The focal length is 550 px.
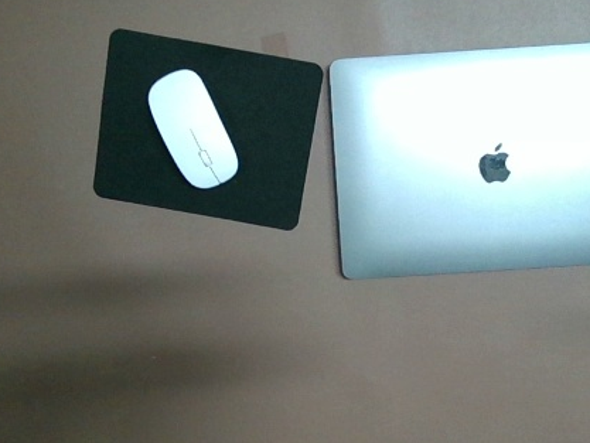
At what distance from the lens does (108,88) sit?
0.547 m

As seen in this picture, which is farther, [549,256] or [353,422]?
[353,422]

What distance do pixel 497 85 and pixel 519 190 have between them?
0.102 meters

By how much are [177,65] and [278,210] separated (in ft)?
0.548

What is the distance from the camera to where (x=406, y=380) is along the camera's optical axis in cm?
55.6

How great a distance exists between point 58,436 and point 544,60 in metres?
0.627

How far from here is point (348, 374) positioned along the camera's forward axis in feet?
1.837

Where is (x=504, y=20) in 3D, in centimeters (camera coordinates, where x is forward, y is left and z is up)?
(51.6, -19.7, 18.8)

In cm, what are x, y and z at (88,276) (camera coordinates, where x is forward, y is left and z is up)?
(56.8, 21.0, -5.7)

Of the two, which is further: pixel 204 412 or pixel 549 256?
pixel 204 412

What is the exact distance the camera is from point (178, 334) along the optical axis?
56.8 centimetres

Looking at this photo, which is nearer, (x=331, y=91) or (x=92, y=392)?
(x=331, y=91)

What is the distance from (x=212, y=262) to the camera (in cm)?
55.8

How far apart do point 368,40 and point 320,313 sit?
0.886ft

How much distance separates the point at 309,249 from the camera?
21.66 inches

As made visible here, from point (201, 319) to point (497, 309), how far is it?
30.3 cm

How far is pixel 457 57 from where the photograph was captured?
51.9 cm

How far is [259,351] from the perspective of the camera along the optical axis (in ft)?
1.851

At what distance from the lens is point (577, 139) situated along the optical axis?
51.8 centimetres

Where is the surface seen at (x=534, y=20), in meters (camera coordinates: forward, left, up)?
(0.515, -0.225, 0.189)

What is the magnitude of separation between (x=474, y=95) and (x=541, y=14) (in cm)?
9.6
